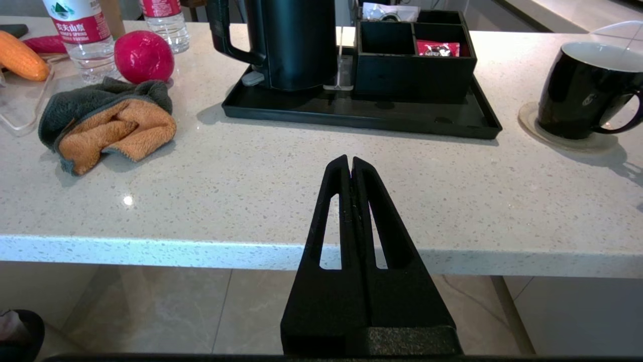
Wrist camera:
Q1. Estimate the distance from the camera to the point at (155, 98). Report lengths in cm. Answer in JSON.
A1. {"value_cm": 41.6}

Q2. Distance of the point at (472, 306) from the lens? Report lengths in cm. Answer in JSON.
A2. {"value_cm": 115.2}

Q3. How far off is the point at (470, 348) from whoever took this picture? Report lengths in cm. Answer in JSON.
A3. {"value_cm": 105.6}

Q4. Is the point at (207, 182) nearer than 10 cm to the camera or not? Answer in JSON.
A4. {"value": false}

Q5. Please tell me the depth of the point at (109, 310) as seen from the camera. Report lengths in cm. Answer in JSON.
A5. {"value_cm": 113.9}

